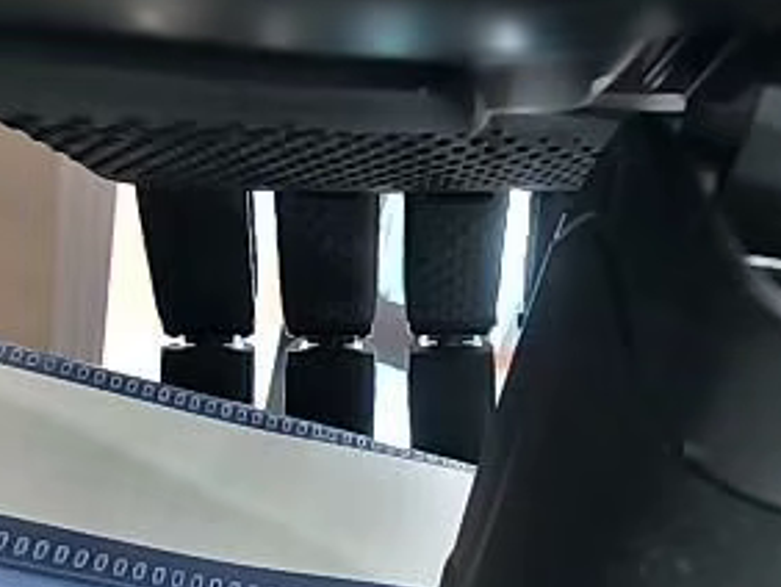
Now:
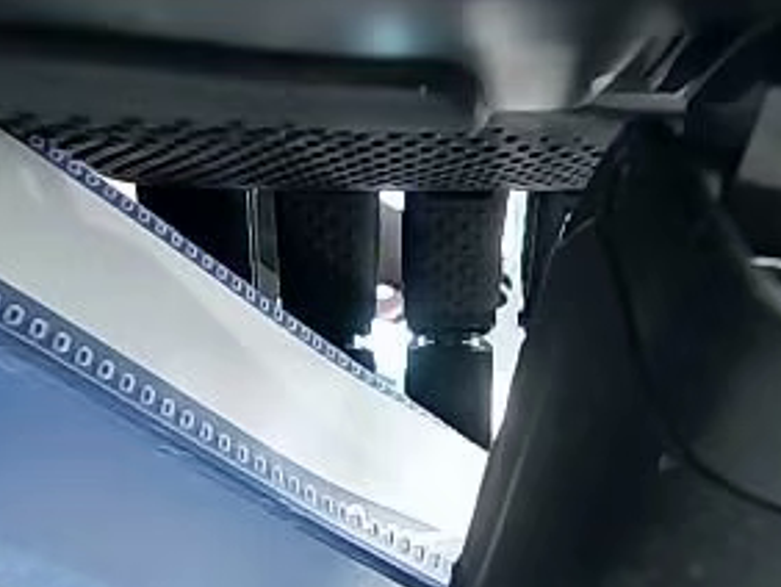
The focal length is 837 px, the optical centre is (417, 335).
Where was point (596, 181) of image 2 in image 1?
on the gripper
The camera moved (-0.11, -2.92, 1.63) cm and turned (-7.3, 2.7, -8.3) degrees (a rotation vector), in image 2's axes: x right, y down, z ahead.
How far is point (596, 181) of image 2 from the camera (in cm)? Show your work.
Match in image 1: it moves with the camera, so can't triangulate
Depth ≈ 6.2 cm
